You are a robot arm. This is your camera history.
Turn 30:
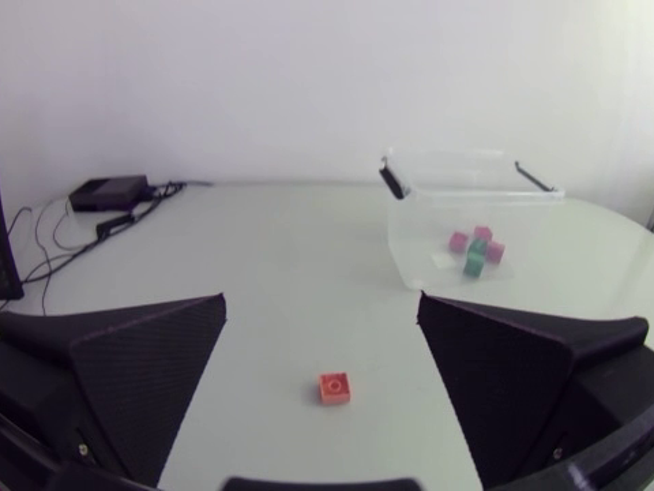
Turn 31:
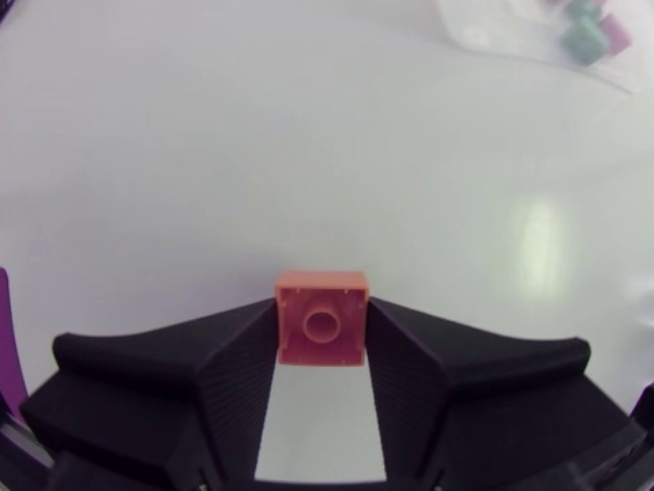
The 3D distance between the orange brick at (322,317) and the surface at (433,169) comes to 104 mm.
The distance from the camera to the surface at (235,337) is 63 mm.
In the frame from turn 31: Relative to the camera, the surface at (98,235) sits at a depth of 158 mm.
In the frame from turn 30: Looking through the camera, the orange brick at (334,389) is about 320 mm away.
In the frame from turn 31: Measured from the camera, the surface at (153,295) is 158 mm away.
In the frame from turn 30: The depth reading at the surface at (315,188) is 782 mm.
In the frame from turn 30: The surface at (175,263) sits 527 mm from the camera.
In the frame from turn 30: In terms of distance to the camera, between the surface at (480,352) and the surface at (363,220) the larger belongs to the surface at (363,220).
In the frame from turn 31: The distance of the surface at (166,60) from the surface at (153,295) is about 153 mm.
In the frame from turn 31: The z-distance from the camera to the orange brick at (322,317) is 105 mm.
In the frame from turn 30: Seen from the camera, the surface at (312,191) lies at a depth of 769 mm.
